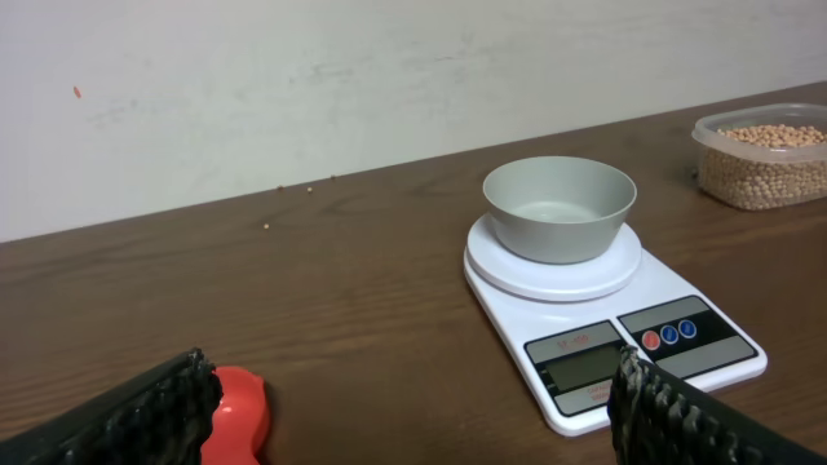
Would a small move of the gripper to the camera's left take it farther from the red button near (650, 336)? yes
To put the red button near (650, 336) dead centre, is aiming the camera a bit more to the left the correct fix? no
